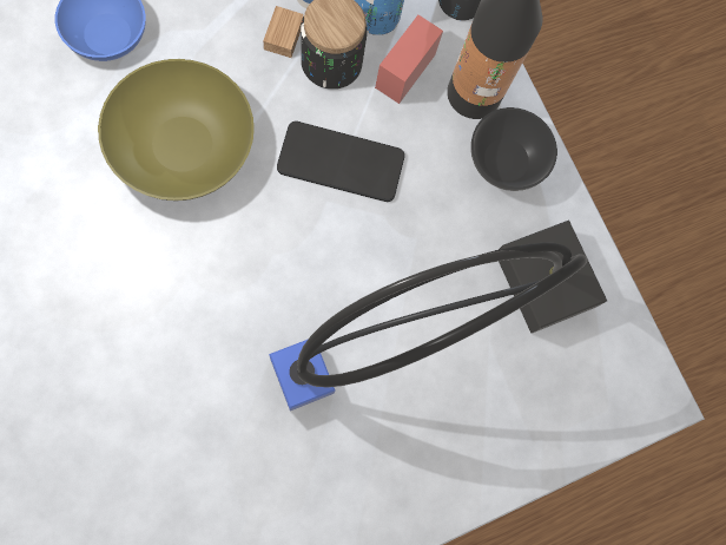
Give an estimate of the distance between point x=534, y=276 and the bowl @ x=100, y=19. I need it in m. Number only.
0.665

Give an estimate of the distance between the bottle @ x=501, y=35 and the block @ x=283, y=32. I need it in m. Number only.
0.318

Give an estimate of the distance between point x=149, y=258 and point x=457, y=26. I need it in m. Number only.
0.532

